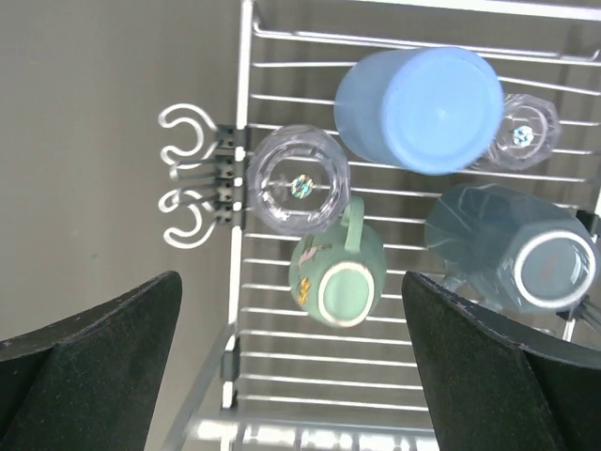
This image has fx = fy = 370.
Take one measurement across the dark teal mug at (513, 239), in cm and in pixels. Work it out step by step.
True span ~ 7.5 cm
Opposite edges: (495, 305), (526, 194)
Apparent span = sqrt((526 - 495)**2 + (305 - 194)**2) = 115 px
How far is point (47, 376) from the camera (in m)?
0.07
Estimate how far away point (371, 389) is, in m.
0.41
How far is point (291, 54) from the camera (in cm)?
33.5
